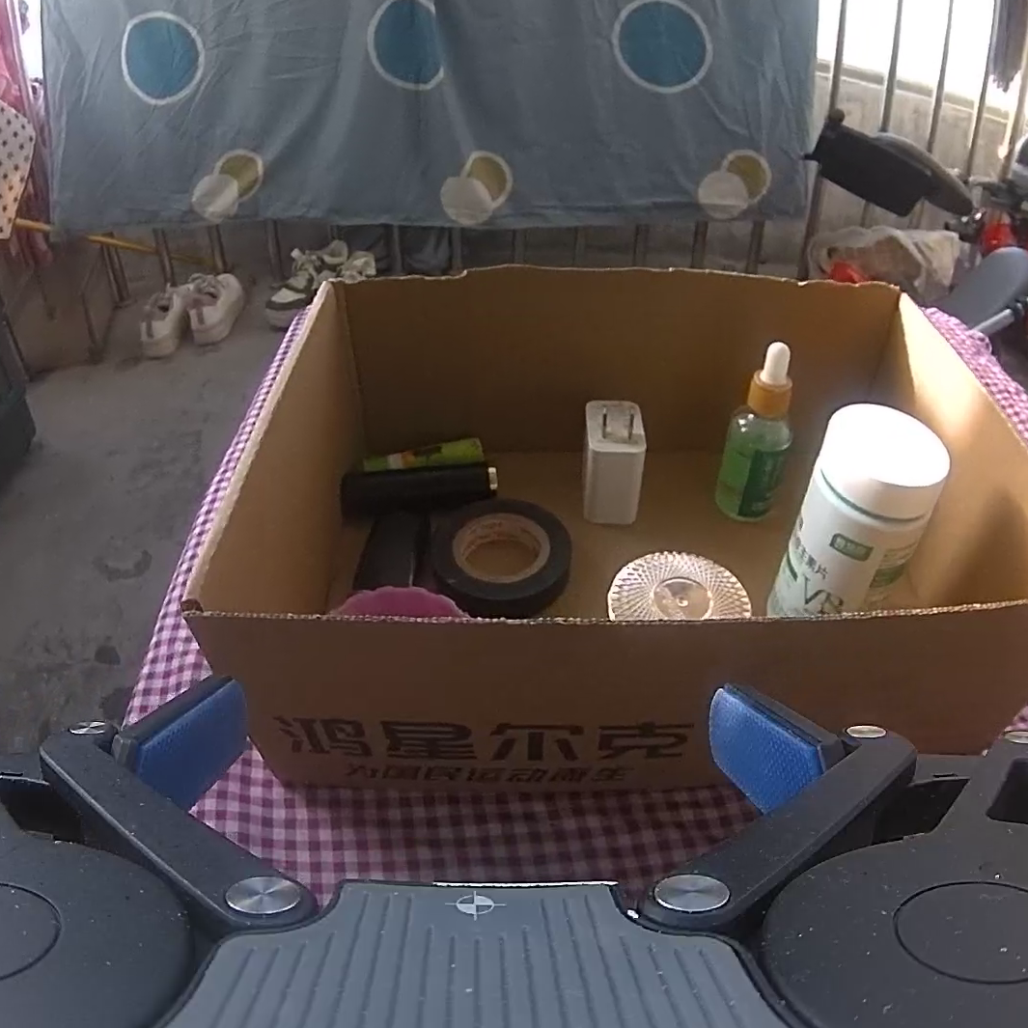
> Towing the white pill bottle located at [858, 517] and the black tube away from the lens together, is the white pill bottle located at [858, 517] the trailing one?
yes
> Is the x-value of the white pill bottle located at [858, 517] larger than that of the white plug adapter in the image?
yes
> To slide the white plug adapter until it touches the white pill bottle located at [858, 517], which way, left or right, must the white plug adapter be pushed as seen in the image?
right
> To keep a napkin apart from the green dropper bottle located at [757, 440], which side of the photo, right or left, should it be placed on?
left
